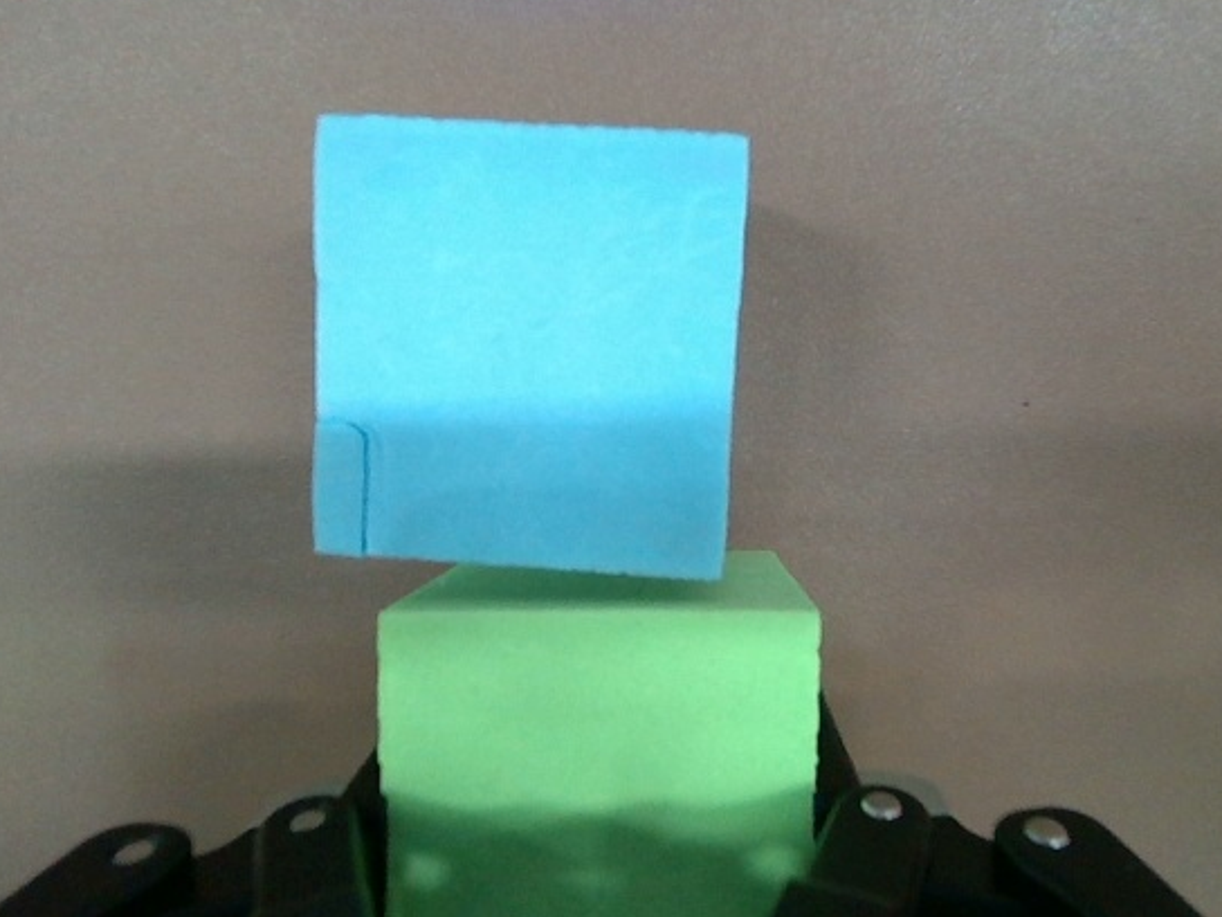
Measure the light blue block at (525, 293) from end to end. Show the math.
Physical span ≈ 5.4 cm
Edges: (512, 561), (534, 126)
Apparent span = √((534 - 512)² + (561 - 126)²) = 436 px
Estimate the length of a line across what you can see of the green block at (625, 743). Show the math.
Physical span ≈ 5.7 cm
Edges: (380, 743), (814, 743)
Apparent span = 814 - 380 = 434 px
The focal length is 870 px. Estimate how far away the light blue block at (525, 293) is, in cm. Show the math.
Depth = focal length · physical span / apparent span = 870 · 5.4 / 436 = 10.8 cm
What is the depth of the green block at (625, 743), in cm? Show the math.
Depth = focal length · physical span / apparent span = 870 · 5.7 / 434 = 11.4 cm
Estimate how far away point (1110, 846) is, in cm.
10.3
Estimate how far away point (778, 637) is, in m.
0.113
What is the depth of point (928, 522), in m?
0.179
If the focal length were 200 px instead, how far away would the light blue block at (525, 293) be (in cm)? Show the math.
Depth = focal length · physical span / apparent span = 200 · 5.4 / 436 = 2.5 cm
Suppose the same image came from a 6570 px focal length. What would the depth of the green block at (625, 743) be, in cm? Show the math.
Depth = focal length · physical span / apparent span = 6570 · 5.7 / 434 = 86.3 cm
